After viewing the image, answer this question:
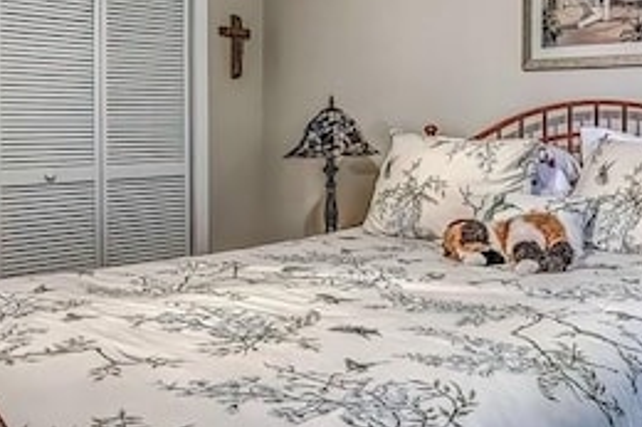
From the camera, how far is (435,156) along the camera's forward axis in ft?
9.34

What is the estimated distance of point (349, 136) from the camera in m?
3.61

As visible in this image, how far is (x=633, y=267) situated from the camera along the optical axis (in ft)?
6.73

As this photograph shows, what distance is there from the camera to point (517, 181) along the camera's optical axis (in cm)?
260

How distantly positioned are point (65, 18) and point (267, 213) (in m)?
1.55

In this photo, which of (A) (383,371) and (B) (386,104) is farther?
(B) (386,104)

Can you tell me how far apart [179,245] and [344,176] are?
87 centimetres

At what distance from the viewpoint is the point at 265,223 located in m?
4.57

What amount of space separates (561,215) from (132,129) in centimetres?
223

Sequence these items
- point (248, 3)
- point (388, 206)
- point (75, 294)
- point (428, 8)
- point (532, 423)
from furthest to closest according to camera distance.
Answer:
1. point (248, 3)
2. point (428, 8)
3. point (388, 206)
4. point (75, 294)
5. point (532, 423)

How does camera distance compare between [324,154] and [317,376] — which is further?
[324,154]

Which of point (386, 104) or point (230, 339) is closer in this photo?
point (230, 339)

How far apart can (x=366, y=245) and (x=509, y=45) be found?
114 centimetres

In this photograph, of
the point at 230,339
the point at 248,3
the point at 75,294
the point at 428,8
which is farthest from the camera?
the point at 248,3

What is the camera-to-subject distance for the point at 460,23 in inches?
132

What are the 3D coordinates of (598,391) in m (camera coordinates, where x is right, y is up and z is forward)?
(0.48, -0.30, 1.31)

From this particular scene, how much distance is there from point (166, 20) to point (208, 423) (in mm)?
3055

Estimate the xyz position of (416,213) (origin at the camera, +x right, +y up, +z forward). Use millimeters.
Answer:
(349, 4, 2787)

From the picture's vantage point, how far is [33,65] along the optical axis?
11.4 feet

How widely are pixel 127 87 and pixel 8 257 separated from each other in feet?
2.89

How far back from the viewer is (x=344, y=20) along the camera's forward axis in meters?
3.93

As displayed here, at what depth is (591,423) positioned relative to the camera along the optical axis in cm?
125

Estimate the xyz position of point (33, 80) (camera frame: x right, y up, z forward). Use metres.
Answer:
(-1.17, 0.58, 3.49)
